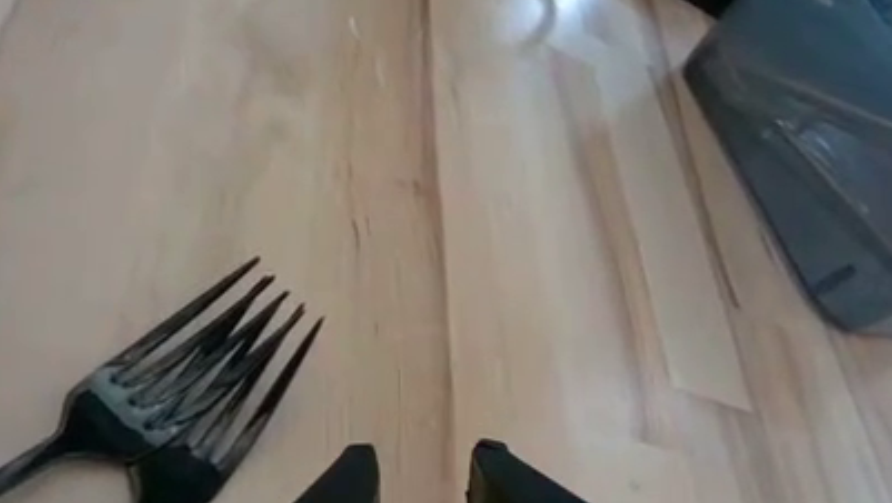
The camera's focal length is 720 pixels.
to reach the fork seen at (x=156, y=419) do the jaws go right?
No.
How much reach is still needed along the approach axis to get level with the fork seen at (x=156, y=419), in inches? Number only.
1.8
